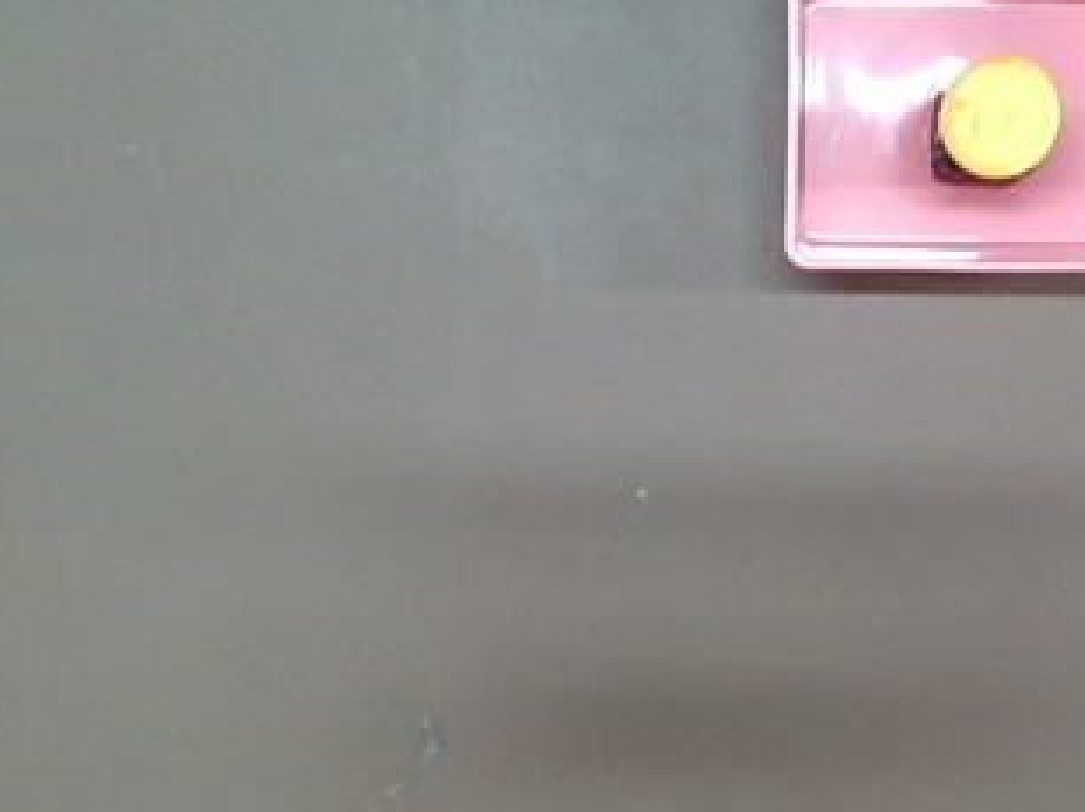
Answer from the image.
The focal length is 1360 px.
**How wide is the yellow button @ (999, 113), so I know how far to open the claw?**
I'd put it at 1.6 in.

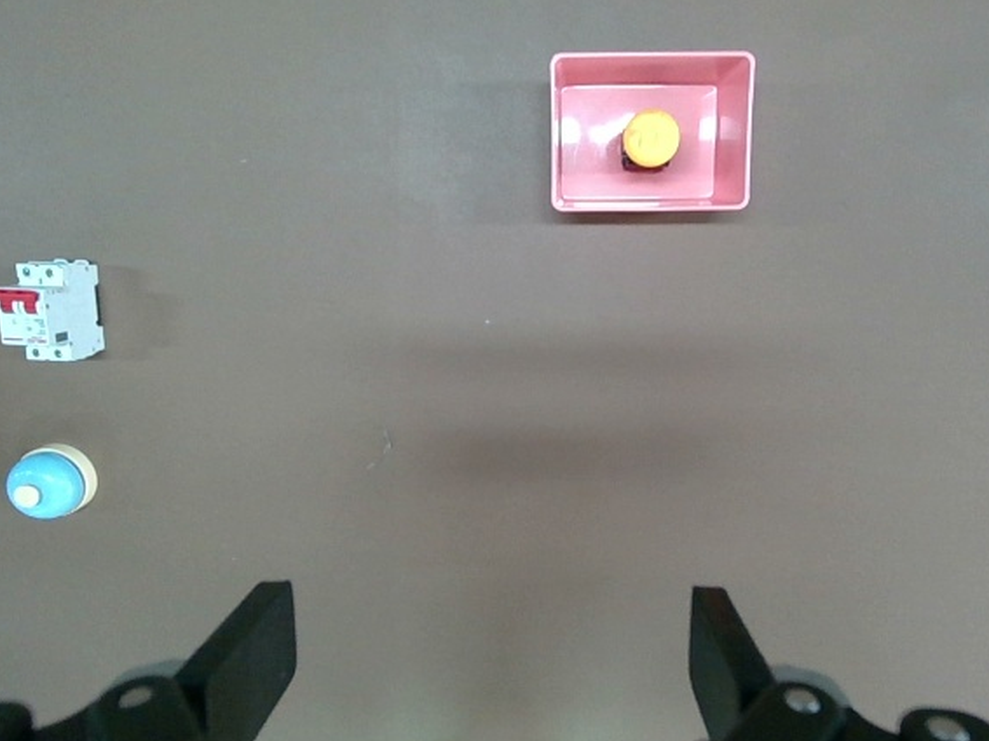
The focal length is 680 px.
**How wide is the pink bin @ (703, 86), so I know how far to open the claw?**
I'd put it at 6.0 in.

